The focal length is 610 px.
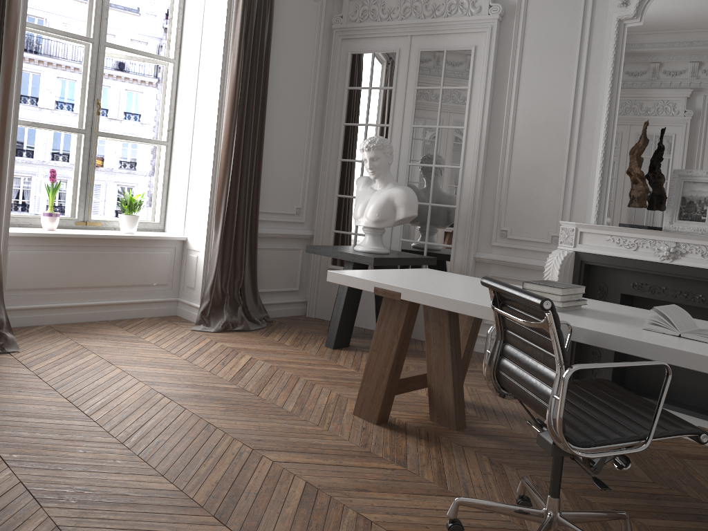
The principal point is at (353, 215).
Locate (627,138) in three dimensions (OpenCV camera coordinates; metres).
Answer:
(1.99, -0.56, 4.45)

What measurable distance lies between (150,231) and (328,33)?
2.47 m

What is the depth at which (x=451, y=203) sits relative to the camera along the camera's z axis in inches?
203

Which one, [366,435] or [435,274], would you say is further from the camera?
[435,274]

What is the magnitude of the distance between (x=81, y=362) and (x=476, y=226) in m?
3.06

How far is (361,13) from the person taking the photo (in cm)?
560

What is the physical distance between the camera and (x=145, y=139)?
531cm

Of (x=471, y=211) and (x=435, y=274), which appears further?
(x=471, y=211)

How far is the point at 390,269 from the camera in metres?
3.70

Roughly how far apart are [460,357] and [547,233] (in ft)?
6.23

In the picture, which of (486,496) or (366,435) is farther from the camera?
(366,435)

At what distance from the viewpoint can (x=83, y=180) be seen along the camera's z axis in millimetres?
4961

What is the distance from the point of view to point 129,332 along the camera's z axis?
14.9ft

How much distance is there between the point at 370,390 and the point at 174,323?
236 cm

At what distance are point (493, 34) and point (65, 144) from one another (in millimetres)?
5409

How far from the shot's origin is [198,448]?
2681 mm

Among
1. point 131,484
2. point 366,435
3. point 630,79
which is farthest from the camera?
point 630,79

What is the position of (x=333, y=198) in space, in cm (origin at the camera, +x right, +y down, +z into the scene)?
(-19, -16, 571)

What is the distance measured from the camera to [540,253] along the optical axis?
15.9ft

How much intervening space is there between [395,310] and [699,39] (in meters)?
2.90

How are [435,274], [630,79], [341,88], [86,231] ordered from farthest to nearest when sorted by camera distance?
1. [341,88]
2. [86,231]
3. [630,79]
4. [435,274]

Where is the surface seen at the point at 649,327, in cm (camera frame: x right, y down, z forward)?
(117, 44, 242)

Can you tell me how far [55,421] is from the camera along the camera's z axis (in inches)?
111
